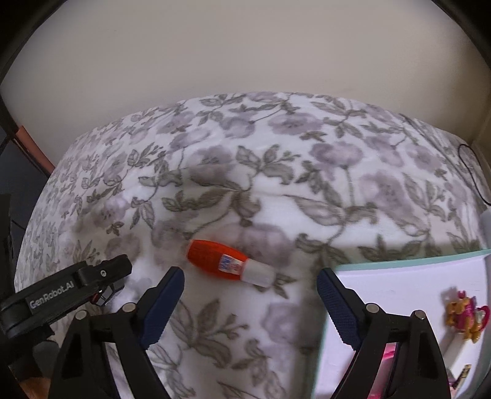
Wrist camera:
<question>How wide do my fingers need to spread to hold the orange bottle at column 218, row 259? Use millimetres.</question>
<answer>25 millimetres</answer>
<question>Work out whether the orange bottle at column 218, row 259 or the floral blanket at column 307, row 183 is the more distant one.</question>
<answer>the floral blanket</answer>
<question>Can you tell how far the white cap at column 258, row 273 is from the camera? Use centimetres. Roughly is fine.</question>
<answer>14 centimetres</answer>
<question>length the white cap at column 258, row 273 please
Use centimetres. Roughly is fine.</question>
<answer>3 centimetres</answer>
